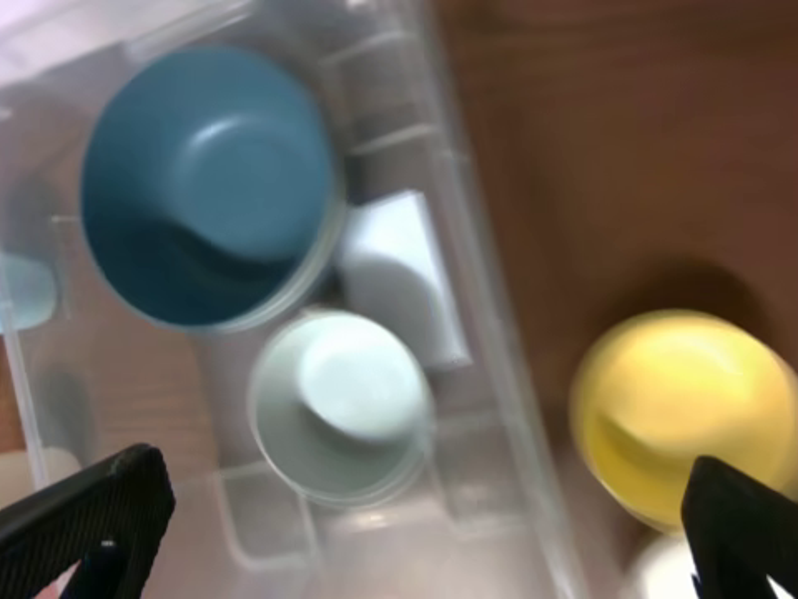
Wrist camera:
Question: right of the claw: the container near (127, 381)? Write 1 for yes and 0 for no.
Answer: 0

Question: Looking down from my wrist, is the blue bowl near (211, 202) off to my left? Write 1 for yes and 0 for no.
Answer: 1

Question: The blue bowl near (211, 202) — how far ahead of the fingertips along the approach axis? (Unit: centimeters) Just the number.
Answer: 29.9

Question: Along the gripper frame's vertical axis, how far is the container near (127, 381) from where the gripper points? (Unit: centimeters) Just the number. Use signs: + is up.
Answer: -17.7

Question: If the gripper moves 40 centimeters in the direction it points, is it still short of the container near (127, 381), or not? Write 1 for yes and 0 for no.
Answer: 0

